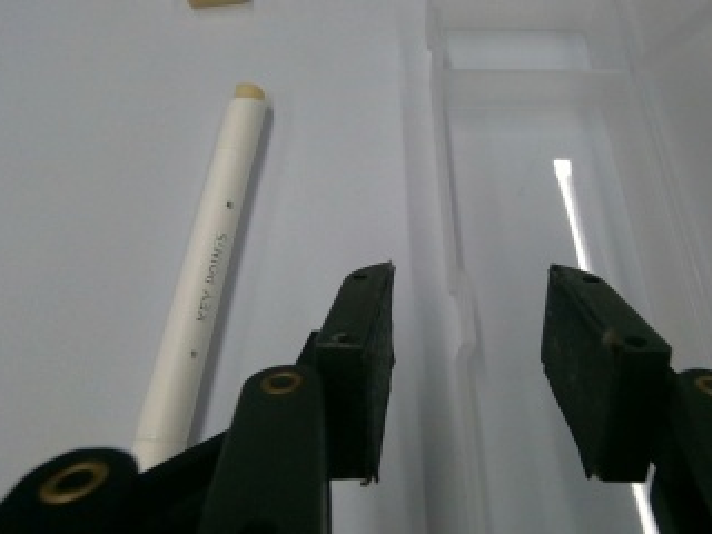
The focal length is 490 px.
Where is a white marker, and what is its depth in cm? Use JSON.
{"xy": [165, 412], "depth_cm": 12.9}
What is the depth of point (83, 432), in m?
0.136
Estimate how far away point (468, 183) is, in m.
0.173
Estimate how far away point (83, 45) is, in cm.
18.5
